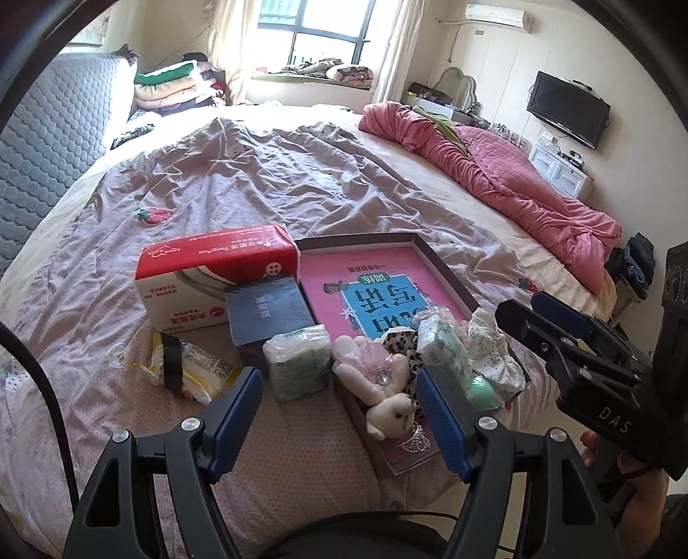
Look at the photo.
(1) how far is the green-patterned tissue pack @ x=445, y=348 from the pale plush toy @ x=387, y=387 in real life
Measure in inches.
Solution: Around 2.4 inches
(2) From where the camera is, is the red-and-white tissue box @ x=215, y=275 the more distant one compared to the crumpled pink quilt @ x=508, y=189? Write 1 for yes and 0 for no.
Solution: 0
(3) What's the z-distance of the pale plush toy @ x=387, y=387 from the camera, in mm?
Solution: Around 218 millimeters
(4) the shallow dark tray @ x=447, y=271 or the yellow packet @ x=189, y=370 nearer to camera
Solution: The yellow packet
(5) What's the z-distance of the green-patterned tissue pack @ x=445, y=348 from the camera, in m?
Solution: Around 0.212 meters
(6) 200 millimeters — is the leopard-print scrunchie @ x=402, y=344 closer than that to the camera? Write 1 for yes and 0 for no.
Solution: 0
